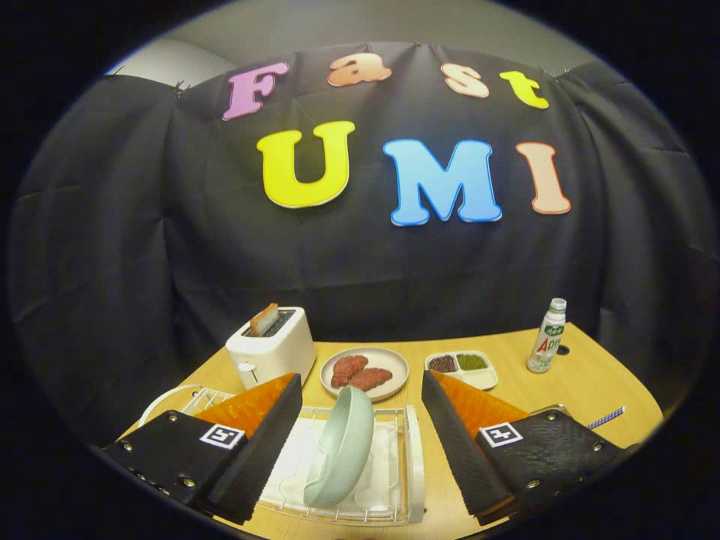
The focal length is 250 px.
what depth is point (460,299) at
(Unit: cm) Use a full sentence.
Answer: Along the camera's viewing axis, point (460,299) is 72.6 cm out.
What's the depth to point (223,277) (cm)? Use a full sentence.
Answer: Measured from the camera, point (223,277) is 75.7 cm away.
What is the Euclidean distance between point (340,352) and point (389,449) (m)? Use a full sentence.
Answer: As the crow flies, point (340,352) to point (389,449) is 0.316 m.
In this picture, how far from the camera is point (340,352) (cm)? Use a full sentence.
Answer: From where the picture was taken, point (340,352) is about 56.3 cm away.
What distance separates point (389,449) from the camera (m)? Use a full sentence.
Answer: In camera coordinates, point (389,449) has a depth of 0.271 m.
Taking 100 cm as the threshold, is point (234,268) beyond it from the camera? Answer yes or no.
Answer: no
